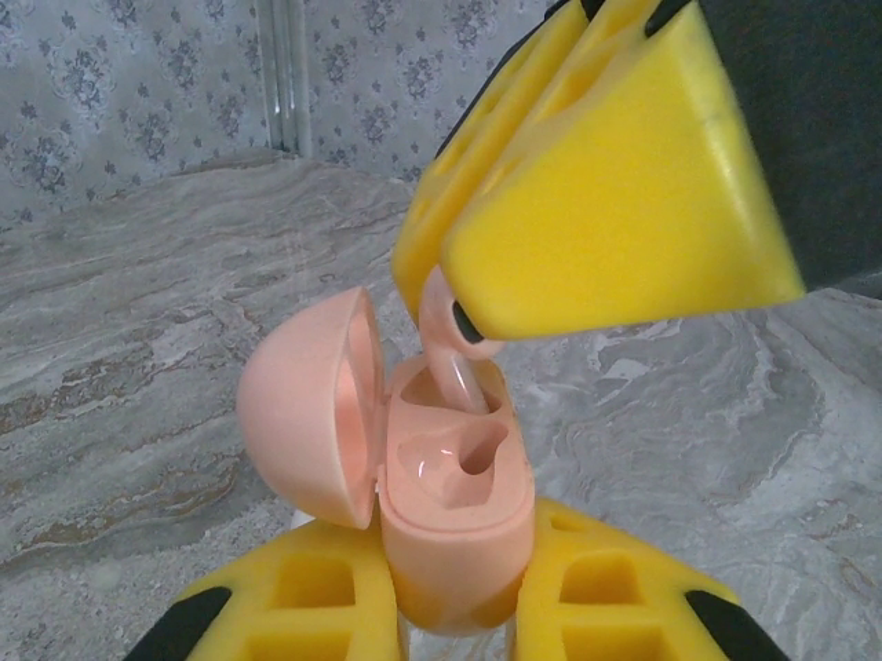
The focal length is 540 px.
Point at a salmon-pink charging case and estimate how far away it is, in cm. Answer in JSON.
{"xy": [310, 405], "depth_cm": 6.0}
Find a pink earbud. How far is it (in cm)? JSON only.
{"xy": [451, 340], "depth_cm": 7.7}
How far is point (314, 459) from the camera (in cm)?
5.9
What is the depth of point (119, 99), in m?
0.529
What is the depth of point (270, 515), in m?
0.248
